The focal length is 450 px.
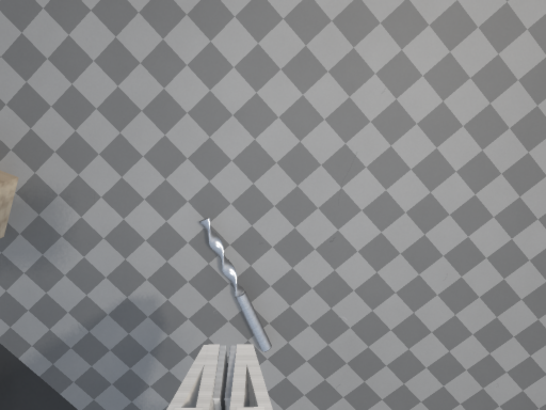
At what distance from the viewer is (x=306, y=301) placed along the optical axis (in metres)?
0.22

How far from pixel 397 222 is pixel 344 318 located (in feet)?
0.18

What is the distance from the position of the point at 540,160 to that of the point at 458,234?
4.7 cm

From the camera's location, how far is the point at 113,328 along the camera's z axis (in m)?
0.22

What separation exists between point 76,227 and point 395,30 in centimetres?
16.8

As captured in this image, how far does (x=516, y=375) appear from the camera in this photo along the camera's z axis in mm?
224

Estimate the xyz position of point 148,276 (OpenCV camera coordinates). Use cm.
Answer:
(-6.0, 3.4, 21.6)

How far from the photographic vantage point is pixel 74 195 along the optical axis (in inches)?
8.13

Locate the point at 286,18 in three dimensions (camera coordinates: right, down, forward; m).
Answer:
(0.006, -0.077, 0.184)

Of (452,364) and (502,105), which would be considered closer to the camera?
(502,105)

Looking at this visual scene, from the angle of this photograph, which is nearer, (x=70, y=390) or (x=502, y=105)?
(x=502, y=105)

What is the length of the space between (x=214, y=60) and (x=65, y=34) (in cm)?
6.4

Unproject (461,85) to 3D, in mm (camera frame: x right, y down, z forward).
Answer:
(80, -50, 189)

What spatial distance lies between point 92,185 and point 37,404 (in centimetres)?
12.7

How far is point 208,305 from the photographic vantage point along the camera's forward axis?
0.22 m

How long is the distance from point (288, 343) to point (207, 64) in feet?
0.45

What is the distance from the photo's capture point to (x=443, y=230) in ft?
0.68

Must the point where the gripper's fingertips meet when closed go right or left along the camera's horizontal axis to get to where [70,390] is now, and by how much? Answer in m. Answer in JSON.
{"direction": "left", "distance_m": 0.094}

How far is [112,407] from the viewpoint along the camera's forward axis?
236mm

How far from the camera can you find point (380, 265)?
0.21 metres

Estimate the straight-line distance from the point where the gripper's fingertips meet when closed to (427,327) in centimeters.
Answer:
13.2

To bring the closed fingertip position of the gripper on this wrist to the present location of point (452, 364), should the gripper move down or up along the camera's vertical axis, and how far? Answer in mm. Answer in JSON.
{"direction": "down", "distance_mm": 36}

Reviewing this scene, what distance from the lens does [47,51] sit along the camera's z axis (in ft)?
0.62

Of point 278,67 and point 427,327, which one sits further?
point 427,327

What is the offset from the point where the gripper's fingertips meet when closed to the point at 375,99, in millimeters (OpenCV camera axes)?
(56, -89, 72)
